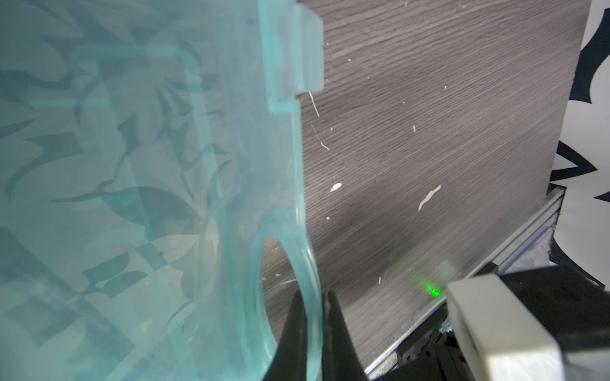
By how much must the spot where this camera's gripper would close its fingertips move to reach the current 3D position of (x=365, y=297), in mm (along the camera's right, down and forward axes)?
(56, 53, 114)

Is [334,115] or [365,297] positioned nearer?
[334,115]

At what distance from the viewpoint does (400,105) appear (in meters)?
0.16

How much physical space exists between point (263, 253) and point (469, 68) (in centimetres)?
22.2

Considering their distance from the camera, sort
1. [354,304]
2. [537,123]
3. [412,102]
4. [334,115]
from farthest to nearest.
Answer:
[537,123]
[354,304]
[412,102]
[334,115]

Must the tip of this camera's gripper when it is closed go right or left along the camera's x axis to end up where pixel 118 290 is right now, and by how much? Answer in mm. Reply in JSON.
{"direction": "left", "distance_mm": 100}

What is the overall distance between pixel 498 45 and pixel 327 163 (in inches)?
7.84

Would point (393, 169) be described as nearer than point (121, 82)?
No

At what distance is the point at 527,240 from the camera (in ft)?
1.27

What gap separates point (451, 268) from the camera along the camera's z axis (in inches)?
10.97

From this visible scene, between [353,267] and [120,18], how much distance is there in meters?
0.20

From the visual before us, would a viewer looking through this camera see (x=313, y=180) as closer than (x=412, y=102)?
Yes

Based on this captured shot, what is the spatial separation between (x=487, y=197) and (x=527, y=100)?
11.3 centimetres

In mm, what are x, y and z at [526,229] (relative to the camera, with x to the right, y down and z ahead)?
(380, 72, 369)

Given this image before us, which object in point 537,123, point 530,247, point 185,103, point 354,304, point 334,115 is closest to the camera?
point 185,103

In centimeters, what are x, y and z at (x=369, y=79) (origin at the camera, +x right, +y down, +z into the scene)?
(4.1, -6.6, 14.1)

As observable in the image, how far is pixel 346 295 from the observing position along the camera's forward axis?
0.20 m

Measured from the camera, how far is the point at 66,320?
107mm

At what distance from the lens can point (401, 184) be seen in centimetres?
18.7

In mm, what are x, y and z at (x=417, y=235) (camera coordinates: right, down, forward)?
(114, 49, 221)

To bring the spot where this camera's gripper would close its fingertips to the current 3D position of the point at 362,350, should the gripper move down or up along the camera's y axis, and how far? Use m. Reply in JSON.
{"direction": "down", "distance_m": 0.121}

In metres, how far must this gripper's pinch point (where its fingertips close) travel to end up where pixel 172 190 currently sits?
0.09

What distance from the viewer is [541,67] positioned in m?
0.24

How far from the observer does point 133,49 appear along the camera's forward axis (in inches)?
3.36

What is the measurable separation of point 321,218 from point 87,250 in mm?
128

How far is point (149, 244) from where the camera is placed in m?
0.11

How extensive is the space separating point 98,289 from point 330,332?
122 millimetres
